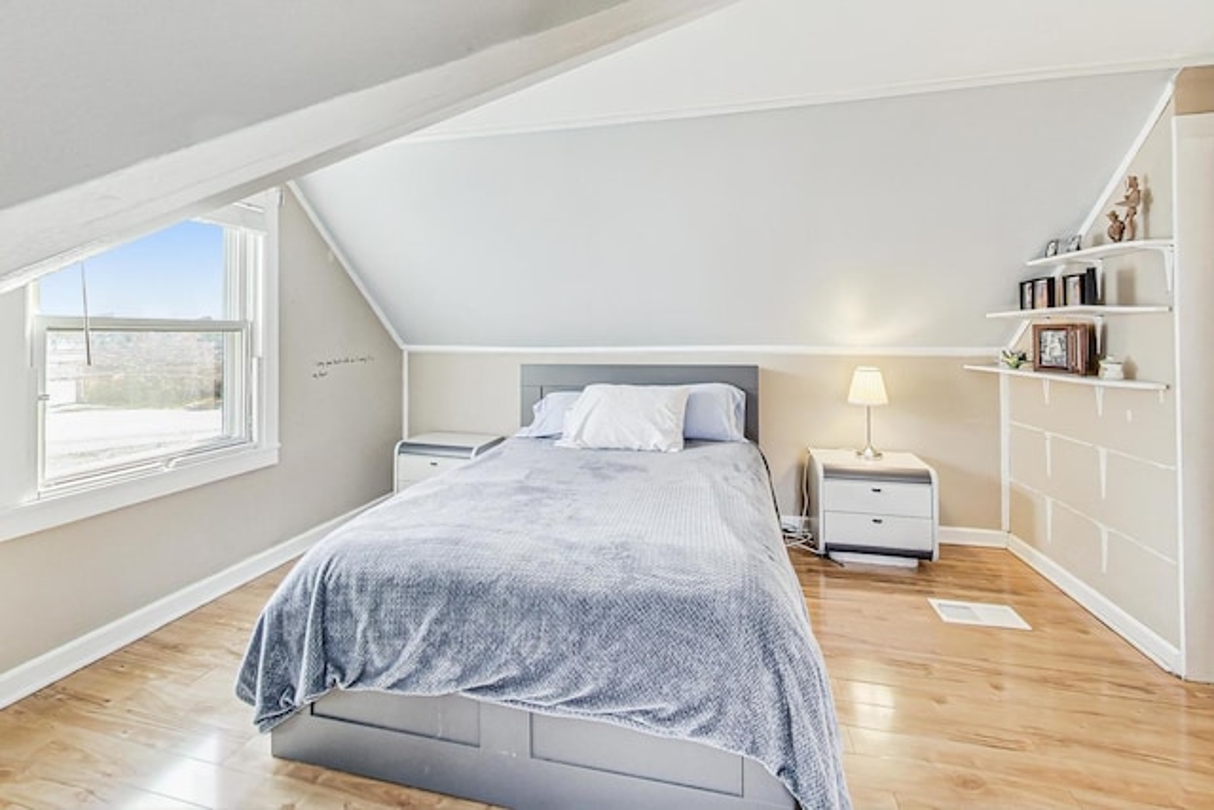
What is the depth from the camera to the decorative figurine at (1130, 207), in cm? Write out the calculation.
Edges: (1130, 174), (1118, 242)
True size across the line of sight ≈ 27.9 cm
Size in pixels = √((1130 - 1118)² + (242 - 174)²) = 69 px
Focal length ≈ 600 px
Depth = focal length · true size / size in pixels = 600 · 27.9 / 69 = 242.6 cm
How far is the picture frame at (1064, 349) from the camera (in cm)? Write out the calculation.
Edges: (1032, 349), (1096, 349)
True size across the line of sight ≈ 29.4 cm
Size in pixels = 1096 - 1032 = 64 px
Depth = focal length · true size / size in pixels = 600 · 29.4 / 64 = 275.6 cm
